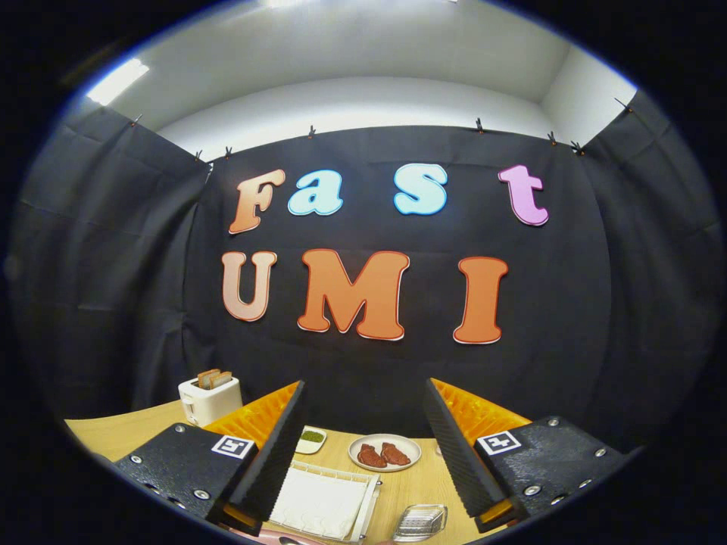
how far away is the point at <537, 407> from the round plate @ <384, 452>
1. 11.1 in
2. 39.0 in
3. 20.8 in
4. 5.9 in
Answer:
3
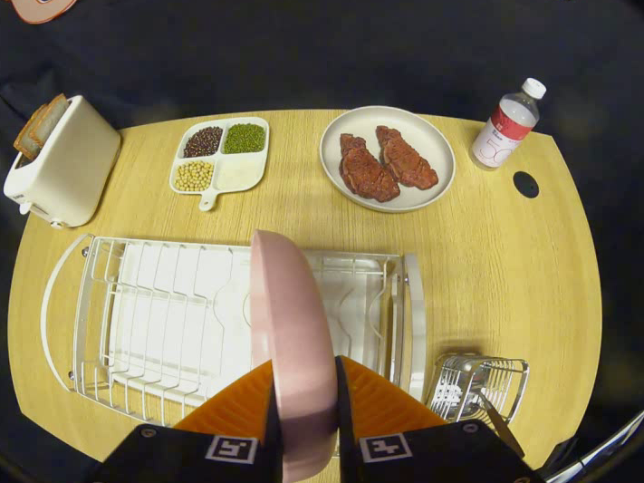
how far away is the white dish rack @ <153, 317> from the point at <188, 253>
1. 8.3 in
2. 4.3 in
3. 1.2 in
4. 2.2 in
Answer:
2
